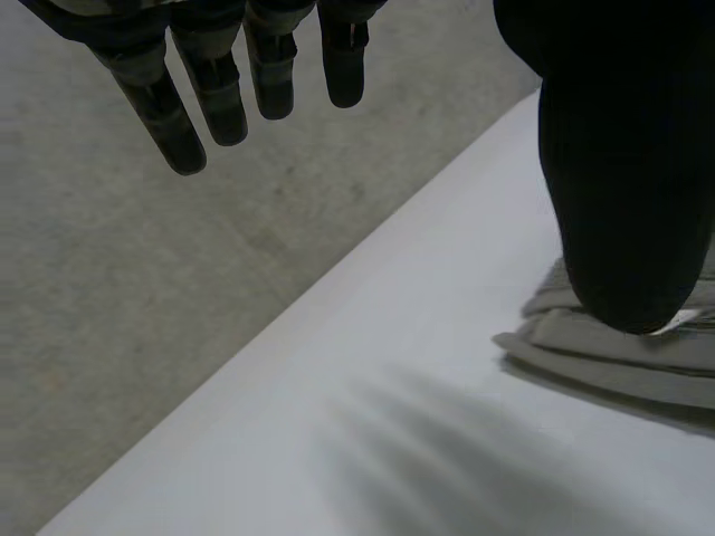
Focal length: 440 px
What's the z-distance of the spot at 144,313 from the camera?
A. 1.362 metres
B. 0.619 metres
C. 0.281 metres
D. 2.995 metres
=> B
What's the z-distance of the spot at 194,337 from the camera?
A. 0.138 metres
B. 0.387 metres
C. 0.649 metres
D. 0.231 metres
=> C
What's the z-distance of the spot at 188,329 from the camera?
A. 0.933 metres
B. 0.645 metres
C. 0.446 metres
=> B
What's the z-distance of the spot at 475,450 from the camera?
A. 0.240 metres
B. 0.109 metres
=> A
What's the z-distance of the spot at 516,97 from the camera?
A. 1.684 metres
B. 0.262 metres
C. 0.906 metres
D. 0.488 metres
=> C
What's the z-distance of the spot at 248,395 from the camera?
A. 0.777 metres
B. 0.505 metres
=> B
